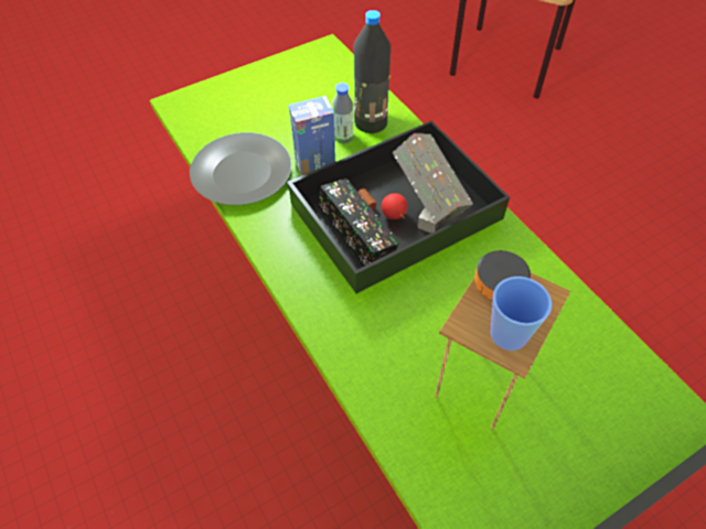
Question: ok so the plate near column 241, row 168 and the spot at pixel column 178, row 338, which one is further away from the camera in this shot
Answer: the spot at pixel column 178, row 338

Question: Find which of the cup near column 520, row 308 and the spot at pixel column 361, row 92 lies farther from the camera.
Answer: the spot at pixel column 361, row 92

Question: In terms of distance from the camera, does the spot at pixel column 174, row 279 exceed the bottle near column 372, row 76? Answer yes or no.
Answer: yes

Question: Quick one: depth of the spot at pixel column 570, row 84?
Answer: 2.71 meters

Question: Camera distance of the box near column 312, row 133?
Answer: 1.42 meters

Question: Estimate the distance between the camera and the spot at pixel column 282, row 90.
Answer: 1.71 meters

Question: I'd like the distance from the camera to the spot at pixel column 359, row 159.
Answer: 1.47 meters

Question: The spot at pixel column 356, row 218: less than 2 meters from camera? Answer yes or no.
Answer: yes

